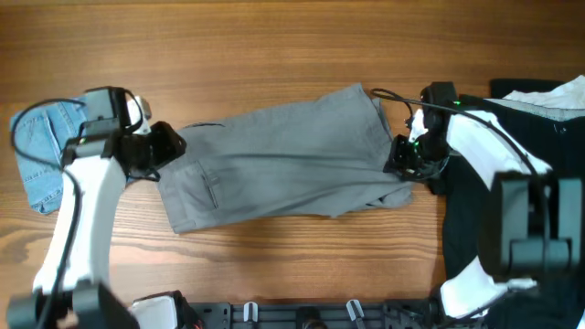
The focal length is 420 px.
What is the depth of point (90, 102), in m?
0.601
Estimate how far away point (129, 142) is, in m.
0.588
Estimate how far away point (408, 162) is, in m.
0.802
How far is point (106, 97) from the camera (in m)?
0.603
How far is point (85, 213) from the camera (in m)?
0.474
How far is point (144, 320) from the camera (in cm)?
56.5
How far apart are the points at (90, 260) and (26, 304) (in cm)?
6.5
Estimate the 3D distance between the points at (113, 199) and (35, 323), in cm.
17.0
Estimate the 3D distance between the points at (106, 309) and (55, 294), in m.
0.056
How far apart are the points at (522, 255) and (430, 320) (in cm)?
30.3
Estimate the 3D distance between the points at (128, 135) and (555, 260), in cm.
61.1
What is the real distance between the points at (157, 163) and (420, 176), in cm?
49.1
